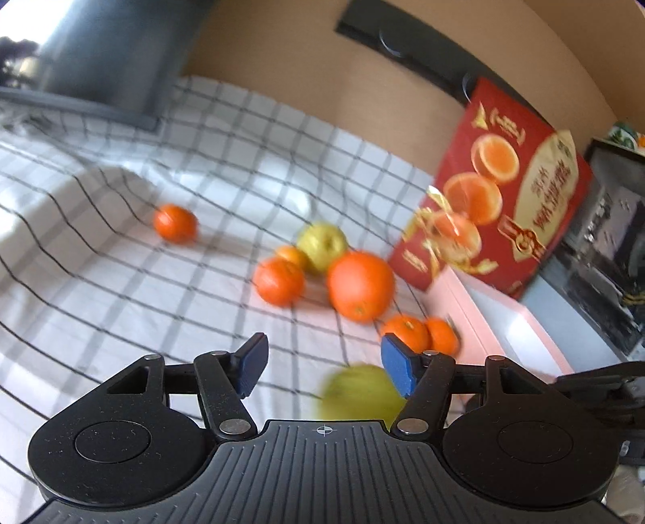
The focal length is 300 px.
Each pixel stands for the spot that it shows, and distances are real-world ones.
- measured distance pixel (175, 342) to pixel (341, 356): 14 cm.
- distance from camera to pixel (175, 342): 18 cm.
- farther from viewpoint pixel (341, 356) vs pixel (456, 317): Pixel (456, 317).
- point-to-point distance pixel (456, 317)–pixel (344, 377): 18 cm.
- deeper of pixel (344, 377) and pixel (246, 215): Pixel (246, 215).
- pixel (481, 128) / pixel (500, 93) distance: 8 cm.
- pixel (481, 128) camera distance: 36 cm.
- measured depth of pixel (500, 93): 35 cm.
